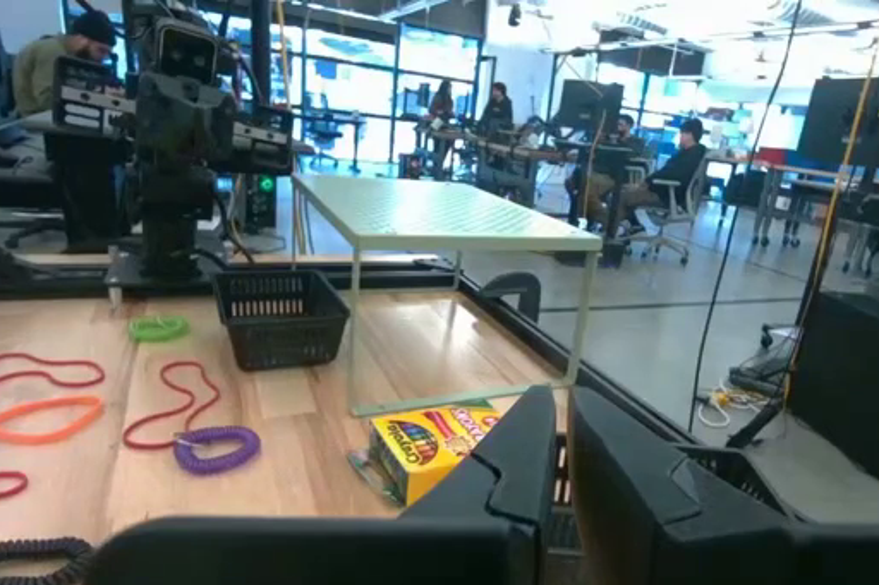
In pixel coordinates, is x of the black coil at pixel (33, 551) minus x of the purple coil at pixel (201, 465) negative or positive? negative
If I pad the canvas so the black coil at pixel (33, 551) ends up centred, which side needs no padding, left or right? right
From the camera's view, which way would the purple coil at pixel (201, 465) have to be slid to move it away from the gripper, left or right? left
